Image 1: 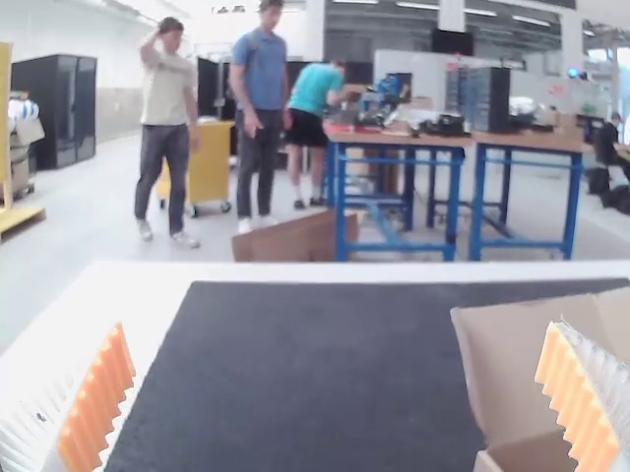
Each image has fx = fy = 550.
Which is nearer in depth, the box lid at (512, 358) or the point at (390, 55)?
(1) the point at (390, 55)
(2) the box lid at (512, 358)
2
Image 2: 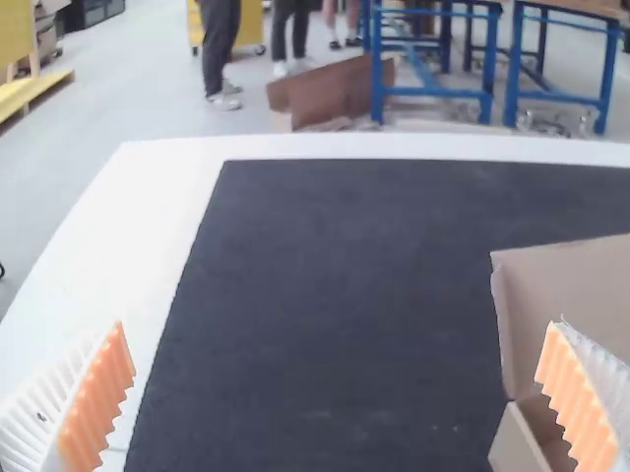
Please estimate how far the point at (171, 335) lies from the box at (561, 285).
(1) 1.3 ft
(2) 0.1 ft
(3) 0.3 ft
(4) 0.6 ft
1
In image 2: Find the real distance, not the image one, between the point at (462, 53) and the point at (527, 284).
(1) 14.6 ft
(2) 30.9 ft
1
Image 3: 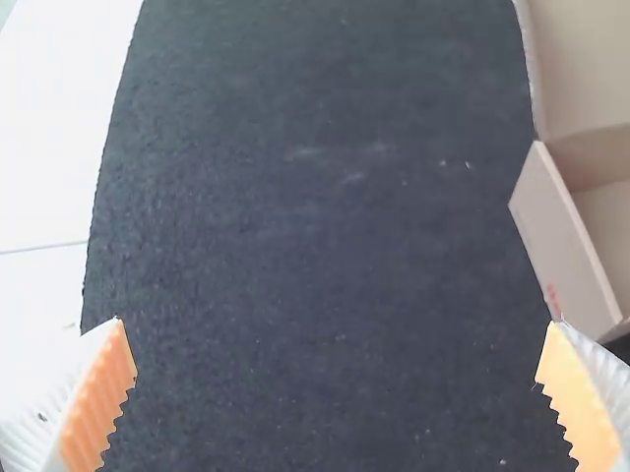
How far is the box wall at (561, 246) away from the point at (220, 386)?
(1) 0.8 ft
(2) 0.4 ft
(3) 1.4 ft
1
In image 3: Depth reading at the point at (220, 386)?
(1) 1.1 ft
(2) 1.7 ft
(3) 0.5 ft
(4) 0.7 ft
1
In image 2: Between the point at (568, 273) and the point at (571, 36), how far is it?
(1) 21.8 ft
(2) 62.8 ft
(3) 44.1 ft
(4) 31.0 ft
1
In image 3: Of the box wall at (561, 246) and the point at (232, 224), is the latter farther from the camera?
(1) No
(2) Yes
2
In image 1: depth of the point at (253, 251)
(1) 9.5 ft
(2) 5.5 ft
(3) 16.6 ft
1
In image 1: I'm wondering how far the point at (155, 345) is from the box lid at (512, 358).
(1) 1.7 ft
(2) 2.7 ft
1
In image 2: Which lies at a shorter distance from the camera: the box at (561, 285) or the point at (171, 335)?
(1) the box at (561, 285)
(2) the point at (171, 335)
1
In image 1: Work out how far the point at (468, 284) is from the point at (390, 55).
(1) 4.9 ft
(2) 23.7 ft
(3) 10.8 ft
2
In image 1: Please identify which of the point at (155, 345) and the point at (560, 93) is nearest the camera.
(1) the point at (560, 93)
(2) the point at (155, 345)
2
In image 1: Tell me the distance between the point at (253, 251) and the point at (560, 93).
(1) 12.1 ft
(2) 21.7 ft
2
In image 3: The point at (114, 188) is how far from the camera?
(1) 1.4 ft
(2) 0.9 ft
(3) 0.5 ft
1
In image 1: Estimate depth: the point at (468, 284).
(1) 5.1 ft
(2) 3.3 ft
2
